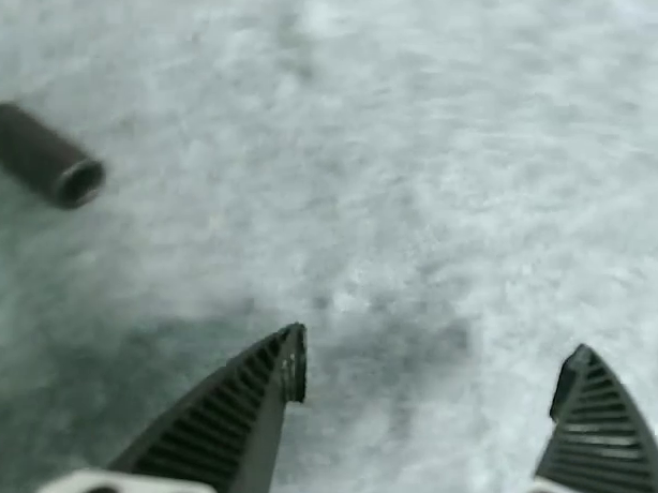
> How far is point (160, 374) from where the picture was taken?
Roughly 5.3 inches.
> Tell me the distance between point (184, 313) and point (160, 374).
Roughly 0.7 inches.
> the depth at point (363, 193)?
Roughly 5.7 inches.
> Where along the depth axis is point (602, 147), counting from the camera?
Roughly 5.9 inches.
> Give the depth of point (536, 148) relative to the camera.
Roughly 5.8 inches.
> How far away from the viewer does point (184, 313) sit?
Roughly 5.4 inches.
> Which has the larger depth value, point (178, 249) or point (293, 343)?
Point (178, 249).
